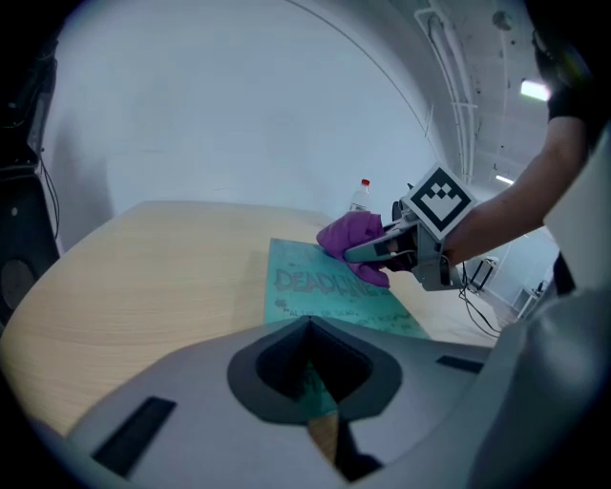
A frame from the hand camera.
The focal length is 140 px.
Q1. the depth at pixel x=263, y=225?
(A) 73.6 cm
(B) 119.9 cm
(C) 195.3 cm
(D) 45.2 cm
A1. (D) 45.2 cm

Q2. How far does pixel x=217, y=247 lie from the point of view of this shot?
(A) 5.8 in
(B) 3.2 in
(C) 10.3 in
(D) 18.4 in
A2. (C) 10.3 in

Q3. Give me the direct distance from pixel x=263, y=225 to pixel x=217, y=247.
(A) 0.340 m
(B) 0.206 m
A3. (B) 0.206 m

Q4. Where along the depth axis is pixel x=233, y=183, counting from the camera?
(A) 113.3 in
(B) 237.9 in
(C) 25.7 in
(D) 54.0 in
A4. (C) 25.7 in

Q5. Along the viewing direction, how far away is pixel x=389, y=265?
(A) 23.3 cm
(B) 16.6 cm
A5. (A) 23.3 cm

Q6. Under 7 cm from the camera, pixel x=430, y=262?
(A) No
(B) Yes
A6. (A) No

